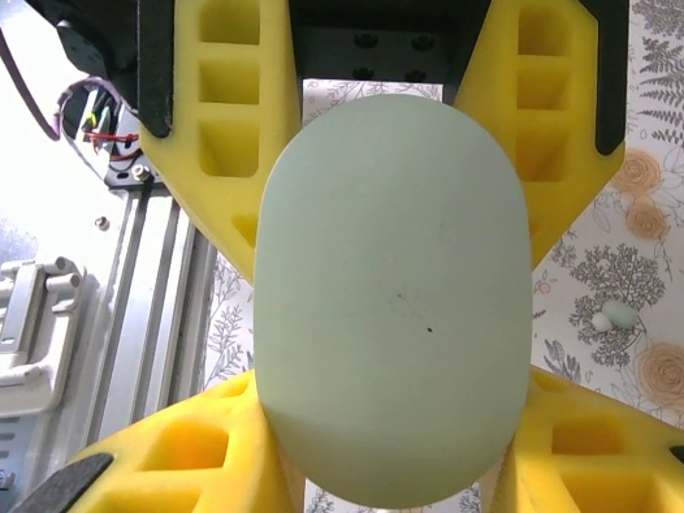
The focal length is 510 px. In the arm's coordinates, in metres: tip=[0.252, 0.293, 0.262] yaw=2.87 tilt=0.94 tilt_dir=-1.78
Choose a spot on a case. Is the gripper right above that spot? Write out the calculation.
Case: pixel (392, 305)
Going straight down, the gripper lands at: (389, 393)
Offset right in the image ~ 0.003 m
Offset up in the image ~ 0.007 m
Image right, in the arm's axes = (cos(yaw), sin(yaw)) = (cos(2.87), sin(2.87)) = (-0.963, 0.268)
Image up, in the arm's axes = (-sin(yaw), cos(yaw)) = (-0.268, -0.963)
Move = offset right * image right + offset up * image up = 0.003 * (-0.963, 0.268) + 0.007 * (-0.268, -0.963) = (-0.005, -0.006) m
New position = tip + move = (0.252, 0.293) + (-0.005, -0.006) = (0.247, 0.287) m
Length of the move = sqrt((-0.005)**2 + (-0.006)**2) = 0.008 m
Lined up (within 0.02 m)? 0.008 < 0.02, so yes
